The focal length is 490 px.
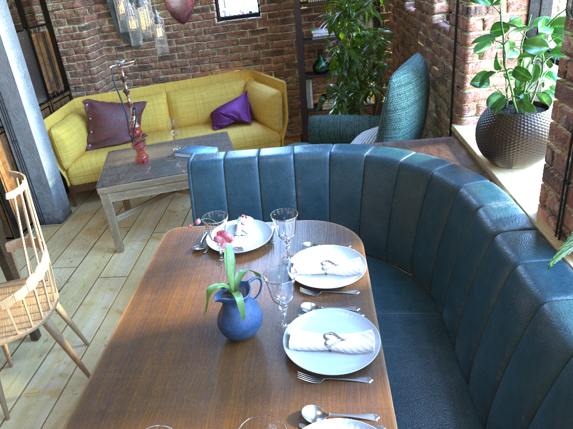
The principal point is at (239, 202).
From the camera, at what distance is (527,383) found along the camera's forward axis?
1196 mm

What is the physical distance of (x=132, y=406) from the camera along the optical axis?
129 cm

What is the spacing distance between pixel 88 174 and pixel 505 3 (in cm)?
316

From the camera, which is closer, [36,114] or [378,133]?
[378,133]

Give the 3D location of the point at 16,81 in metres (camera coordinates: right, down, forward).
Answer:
(-1.56, -0.84, 3.45)

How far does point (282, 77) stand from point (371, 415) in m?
3.93

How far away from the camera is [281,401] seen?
1.24 meters

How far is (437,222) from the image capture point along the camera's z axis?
1927 mm

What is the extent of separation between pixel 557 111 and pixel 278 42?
3432 millimetres

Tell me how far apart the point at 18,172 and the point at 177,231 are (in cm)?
71

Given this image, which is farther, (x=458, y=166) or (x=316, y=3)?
(x=316, y=3)

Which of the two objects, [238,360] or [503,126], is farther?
[503,126]

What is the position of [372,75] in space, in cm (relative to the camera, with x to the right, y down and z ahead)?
(100, -95, 370)

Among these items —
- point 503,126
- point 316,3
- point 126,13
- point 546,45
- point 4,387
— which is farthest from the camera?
point 316,3

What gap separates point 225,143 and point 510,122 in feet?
6.94

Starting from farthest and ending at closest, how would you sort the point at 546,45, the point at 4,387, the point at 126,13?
the point at 126,13, the point at 4,387, the point at 546,45

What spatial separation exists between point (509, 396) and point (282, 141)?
10.4 ft

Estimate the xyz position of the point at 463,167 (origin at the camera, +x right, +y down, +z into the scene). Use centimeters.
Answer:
(89, -14, 196)

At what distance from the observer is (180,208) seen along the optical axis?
389cm

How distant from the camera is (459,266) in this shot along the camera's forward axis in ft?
5.64

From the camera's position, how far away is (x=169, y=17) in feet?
15.1

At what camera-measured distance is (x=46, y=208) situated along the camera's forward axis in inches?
153

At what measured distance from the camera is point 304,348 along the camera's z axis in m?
1.37
